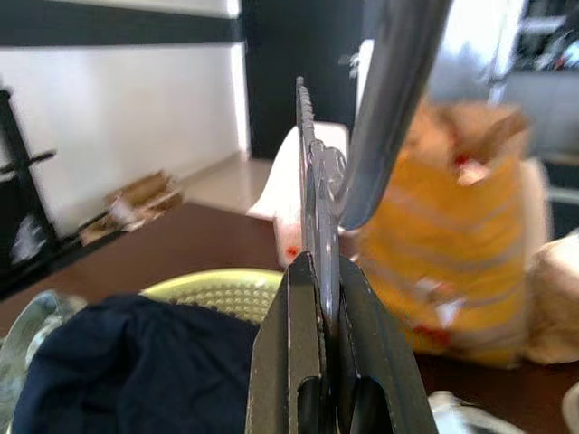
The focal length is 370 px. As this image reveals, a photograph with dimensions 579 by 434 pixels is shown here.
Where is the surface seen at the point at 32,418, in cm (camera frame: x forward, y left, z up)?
(25.7, 17.9, -14.6)

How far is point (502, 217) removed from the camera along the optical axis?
314mm

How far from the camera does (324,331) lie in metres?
0.077

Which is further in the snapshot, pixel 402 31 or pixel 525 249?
pixel 525 249

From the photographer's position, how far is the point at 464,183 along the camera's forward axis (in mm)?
307

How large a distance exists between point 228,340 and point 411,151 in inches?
10.41

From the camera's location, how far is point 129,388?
1.019ft

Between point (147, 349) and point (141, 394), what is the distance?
0.124ft

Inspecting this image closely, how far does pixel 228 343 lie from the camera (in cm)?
38.5

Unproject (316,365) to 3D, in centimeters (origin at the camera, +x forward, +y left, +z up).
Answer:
(6.5, -0.5, -2.8)

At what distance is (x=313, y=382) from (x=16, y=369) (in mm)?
472

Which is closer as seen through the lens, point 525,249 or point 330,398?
point 330,398

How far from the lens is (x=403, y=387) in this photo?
2.47 inches

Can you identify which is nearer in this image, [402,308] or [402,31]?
[402,31]

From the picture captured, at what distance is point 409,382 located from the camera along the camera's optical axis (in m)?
0.064

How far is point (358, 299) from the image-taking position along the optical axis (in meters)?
0.078

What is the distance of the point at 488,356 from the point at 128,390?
37.6cm

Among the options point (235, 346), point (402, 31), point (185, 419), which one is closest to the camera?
point (402, 31)

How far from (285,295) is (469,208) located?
0.279 meters

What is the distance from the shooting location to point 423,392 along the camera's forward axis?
0.208ft

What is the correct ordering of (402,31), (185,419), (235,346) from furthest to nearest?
(235,346)
(185,419)
(402,31)

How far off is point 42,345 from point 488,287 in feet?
1.309

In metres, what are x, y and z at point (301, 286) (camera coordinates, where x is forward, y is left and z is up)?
(0.082, -0.003, -0.017)
